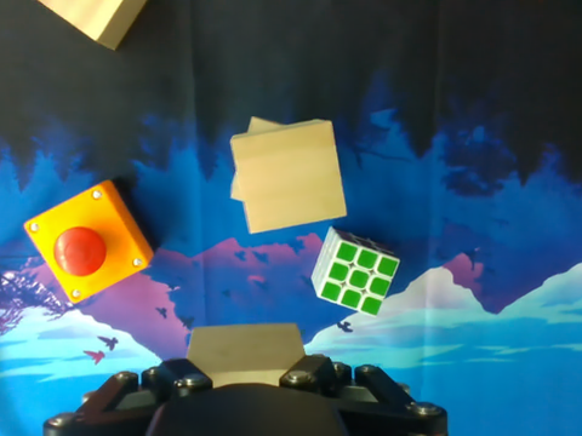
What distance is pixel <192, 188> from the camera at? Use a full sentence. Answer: In this image, the depth of pixel <192, 188> is roughly 49.9 cm.
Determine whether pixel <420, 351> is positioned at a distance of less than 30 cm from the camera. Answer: No.
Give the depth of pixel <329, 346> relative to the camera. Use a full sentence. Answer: In this image, the depth of pixel <329, 346> is roughly 53.8 cm.
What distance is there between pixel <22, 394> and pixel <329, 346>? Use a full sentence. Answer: The actual distance between pixel <22, 394> and pixel <329, 346> is close to 30.3 cm.
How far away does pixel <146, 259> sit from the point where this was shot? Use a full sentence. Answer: In camera coordinates, pixel <146, 259> has a depth of 45.0 cm.
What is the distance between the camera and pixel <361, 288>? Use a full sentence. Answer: The camera sees pixel <361, 288> at a depth of 47.1 cm.
